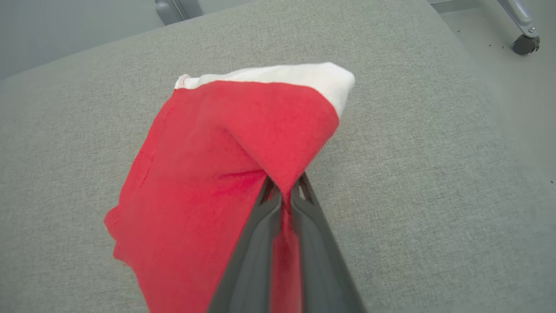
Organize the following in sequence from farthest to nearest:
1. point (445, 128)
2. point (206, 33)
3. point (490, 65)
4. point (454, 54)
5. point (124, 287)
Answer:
point (490, 65) → point (206, 33) → point (454, 54) → point (445, 128) → point (124, 287)

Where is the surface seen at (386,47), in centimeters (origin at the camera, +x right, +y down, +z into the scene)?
(11.7, -11.5, 22.7)

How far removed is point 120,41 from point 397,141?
0.358 meters

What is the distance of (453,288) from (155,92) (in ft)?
1.040

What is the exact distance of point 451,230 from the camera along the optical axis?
16.4 cm

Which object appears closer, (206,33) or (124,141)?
(124,141)

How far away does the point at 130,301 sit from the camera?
0.549 feet

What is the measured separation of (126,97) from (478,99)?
1.189 ft

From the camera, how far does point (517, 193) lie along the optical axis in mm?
167

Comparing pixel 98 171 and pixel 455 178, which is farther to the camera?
pixel 98 171

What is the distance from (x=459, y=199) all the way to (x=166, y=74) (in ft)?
1.017

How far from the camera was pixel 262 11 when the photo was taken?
0.261 meters

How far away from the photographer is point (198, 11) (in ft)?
1.693

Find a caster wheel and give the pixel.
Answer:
(525, 44)

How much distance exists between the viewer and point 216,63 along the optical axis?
0.237m

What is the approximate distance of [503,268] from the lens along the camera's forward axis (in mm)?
148

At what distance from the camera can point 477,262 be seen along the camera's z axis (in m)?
0.152

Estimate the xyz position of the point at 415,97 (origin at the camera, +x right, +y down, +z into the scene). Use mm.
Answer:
(134, -56, 205)
